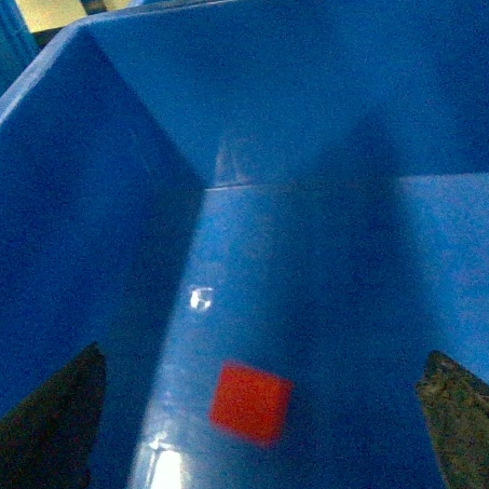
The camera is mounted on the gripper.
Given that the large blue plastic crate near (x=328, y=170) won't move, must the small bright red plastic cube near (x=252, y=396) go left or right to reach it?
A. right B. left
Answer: A
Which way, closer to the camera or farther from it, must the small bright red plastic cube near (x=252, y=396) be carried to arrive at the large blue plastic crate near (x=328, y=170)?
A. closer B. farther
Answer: B
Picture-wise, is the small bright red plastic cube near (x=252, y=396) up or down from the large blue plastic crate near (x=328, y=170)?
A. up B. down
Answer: B
